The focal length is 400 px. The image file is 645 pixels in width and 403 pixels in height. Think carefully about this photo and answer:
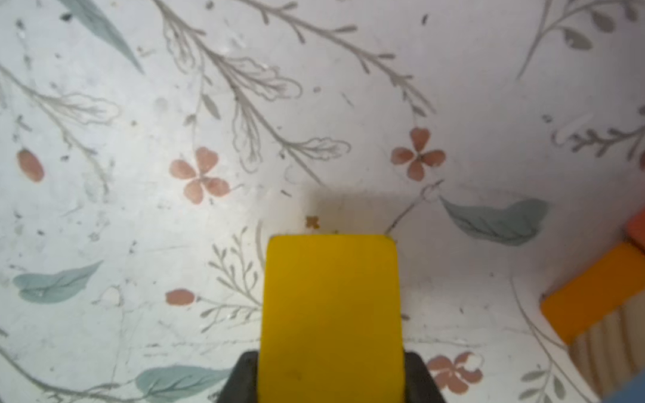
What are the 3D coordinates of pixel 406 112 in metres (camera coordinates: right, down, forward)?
(0.020, -0.020, 0.094)

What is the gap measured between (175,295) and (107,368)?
3.5cm

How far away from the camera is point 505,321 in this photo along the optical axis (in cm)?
12.0

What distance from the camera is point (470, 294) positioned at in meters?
0.116

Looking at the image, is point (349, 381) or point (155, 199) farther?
point (155, 199)

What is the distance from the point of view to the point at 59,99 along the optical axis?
9.4cm

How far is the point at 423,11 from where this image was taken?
8.4cm

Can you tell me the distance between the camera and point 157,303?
0.391 feet

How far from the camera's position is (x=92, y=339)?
0.125 m

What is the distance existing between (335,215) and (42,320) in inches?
3.57

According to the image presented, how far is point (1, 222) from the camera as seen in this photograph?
10.8cm

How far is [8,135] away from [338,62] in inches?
3.22

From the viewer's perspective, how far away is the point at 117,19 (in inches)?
3.38

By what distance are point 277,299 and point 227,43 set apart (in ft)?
0.176

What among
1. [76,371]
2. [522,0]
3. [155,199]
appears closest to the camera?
[522,0]

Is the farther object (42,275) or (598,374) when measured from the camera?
(42,275)

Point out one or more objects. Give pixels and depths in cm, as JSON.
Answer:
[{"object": "yellow block", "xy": [330, 295], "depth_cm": 8.7}]

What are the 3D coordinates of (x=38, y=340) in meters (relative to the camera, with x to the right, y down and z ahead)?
(-0.084, 0.037, 0.126)
